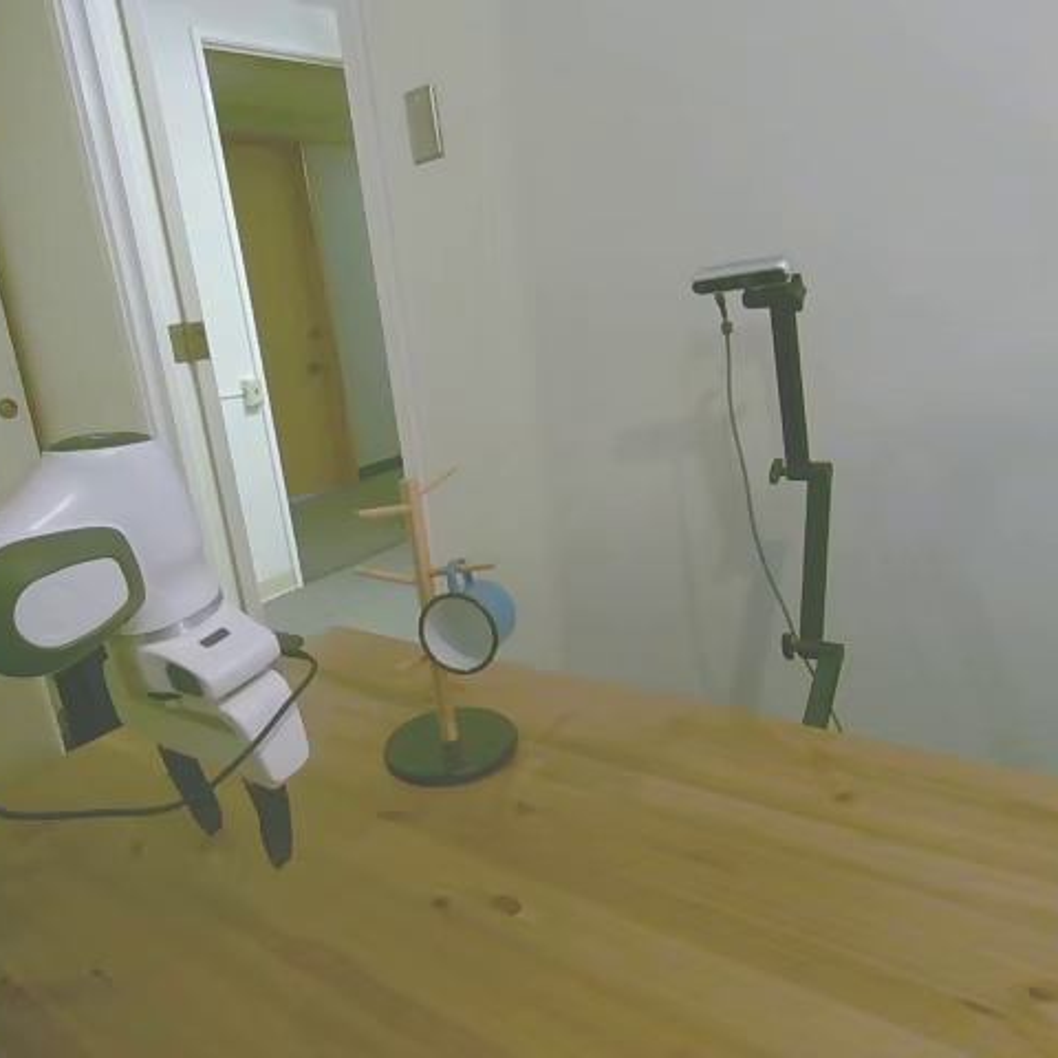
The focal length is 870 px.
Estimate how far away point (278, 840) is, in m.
0.670
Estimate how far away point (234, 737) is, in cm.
61.1
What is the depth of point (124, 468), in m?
0.564
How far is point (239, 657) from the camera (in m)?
0.590
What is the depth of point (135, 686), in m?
0.616
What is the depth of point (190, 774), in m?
0.710
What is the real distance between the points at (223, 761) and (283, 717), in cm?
7.0
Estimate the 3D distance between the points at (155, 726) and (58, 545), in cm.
21.6
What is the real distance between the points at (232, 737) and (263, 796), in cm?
6.2
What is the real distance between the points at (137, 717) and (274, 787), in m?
0.135
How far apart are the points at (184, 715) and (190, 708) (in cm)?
1.1
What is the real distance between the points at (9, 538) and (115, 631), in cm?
8.5
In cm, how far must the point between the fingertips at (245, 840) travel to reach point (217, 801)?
4.6
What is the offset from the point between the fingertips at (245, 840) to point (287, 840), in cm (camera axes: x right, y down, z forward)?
4.0, -1.1, -3.0
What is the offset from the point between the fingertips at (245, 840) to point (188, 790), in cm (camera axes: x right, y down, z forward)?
-4.8, -4.1, 0.2
